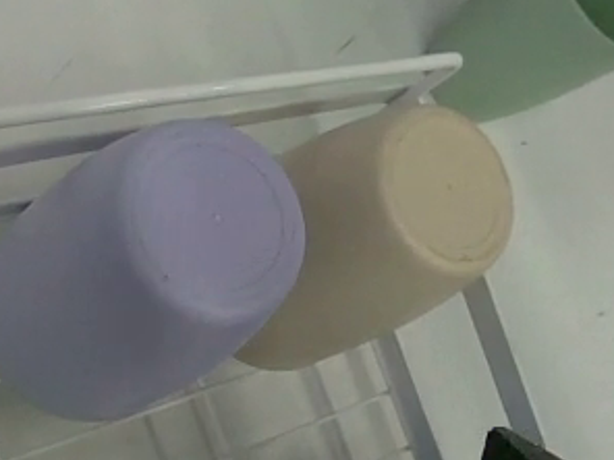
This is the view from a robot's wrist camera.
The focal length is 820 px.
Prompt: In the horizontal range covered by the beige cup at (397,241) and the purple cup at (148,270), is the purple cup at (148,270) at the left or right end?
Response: Left

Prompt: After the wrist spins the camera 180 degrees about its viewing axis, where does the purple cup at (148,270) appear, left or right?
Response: Right

